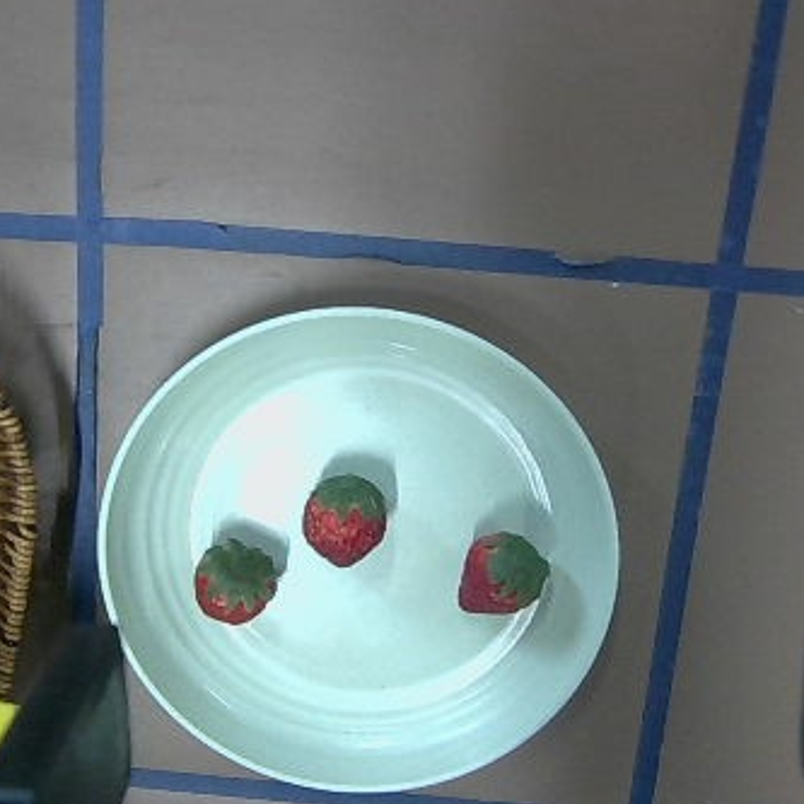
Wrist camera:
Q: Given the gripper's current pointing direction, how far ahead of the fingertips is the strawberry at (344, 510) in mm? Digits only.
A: 246
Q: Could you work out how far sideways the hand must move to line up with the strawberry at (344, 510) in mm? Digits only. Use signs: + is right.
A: -31
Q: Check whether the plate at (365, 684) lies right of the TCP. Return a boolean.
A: False
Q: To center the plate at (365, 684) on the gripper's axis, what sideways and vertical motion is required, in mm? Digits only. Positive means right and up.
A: (-24, -147)
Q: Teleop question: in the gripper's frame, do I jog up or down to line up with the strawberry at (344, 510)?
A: down
